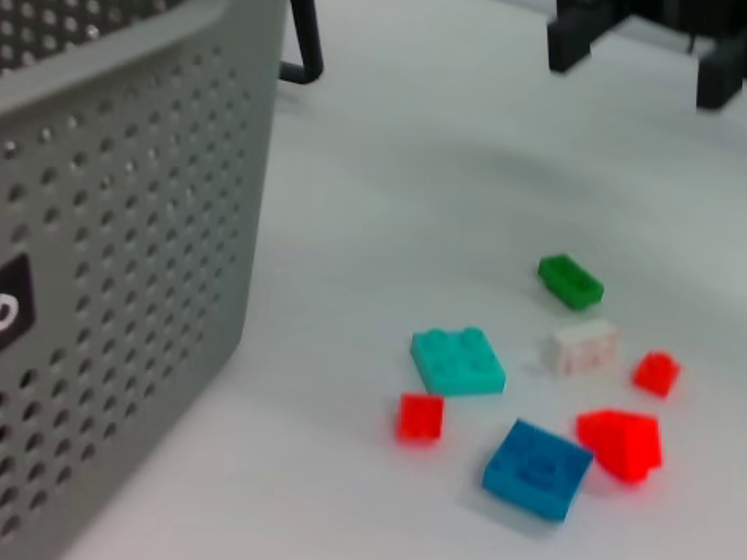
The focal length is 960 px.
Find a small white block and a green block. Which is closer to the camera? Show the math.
Small white block: at (584, 346), depth ≈ 41.1 cm
Green block: at (560, 273), depth ≈ 45.7 cm
Compare the depths: 41.1 < 45.7
Closer to the camera: small white block
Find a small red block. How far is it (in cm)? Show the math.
Pixel: (419, 425)
Edges: (421, 395), (421, 441)
Apparent size = 441 - 395 = 46 px
Actual size ≈ 1.7 cm
Distance = focal length · actual size / apparent size = 960 · 1.7 / 46 = 35.5 cm
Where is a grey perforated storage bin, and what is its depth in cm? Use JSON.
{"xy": [122, 75], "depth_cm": 23.0}
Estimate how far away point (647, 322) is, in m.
0.457
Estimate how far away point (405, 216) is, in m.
0.502
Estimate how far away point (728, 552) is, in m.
0.341
